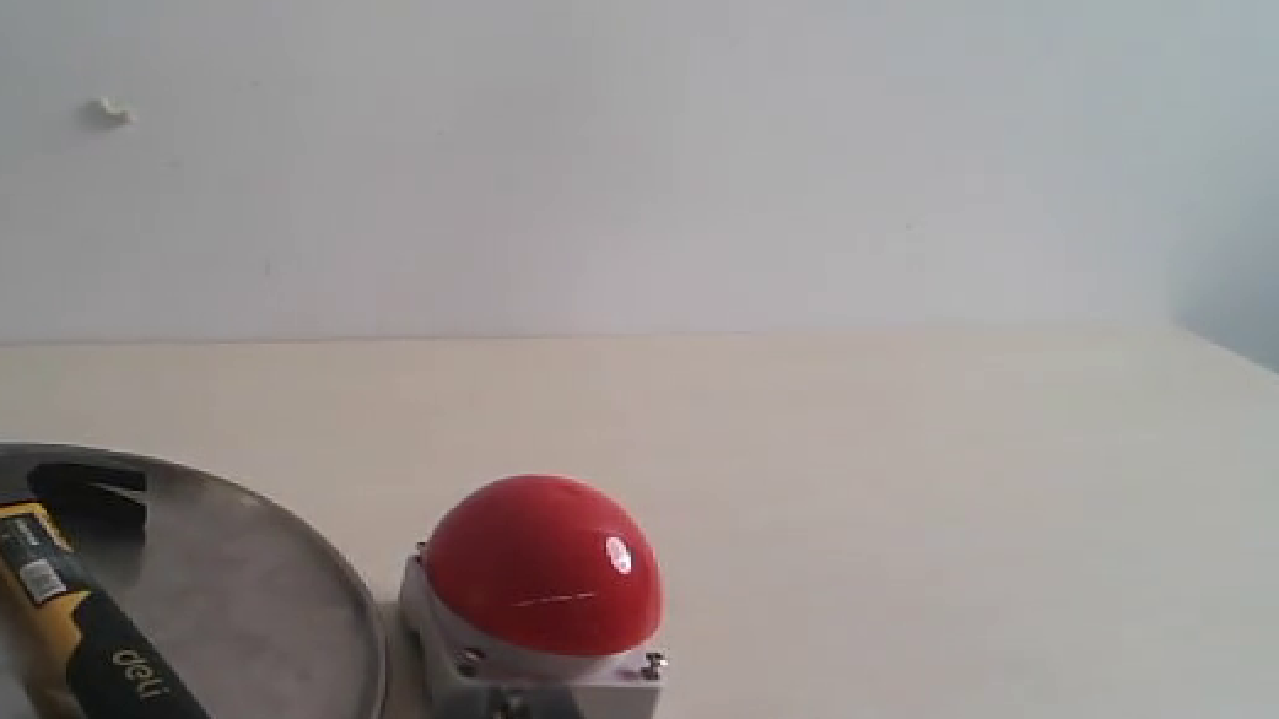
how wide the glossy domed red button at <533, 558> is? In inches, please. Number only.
3.4
